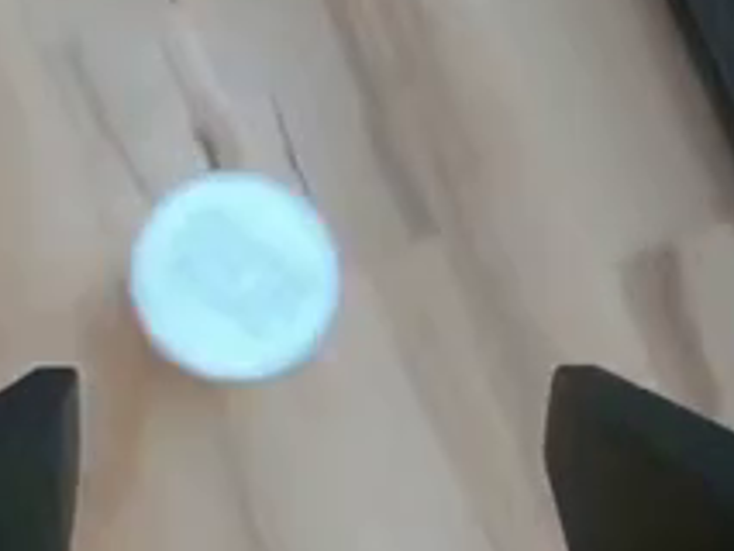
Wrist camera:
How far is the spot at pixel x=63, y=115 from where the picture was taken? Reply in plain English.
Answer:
The spot at pixel x=63, y=115 has a depth from the camera of 29.5 cm.
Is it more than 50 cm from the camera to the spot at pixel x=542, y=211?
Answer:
nope
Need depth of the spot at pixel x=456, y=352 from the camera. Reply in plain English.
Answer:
Looking through the camera, the spot at pixel x=456, y=352 is about 31.6 cm away.
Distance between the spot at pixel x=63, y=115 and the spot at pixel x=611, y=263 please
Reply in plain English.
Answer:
The real-world distance between the spot at pixel x=63, y=115 and the spot at pixel x=611, y=263 is approximately 16.0 cm.
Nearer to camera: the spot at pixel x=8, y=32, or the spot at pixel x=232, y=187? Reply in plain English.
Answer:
Depth-wise, of the spot at pixel x=8, y=32 and the spot at pixel x=232, y=187, the nearer is the spot at pixel x=232, y=187.
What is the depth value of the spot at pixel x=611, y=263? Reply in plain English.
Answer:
The spot at pixel x=611, y=263 appears at a camera distance of 33.2 cm.
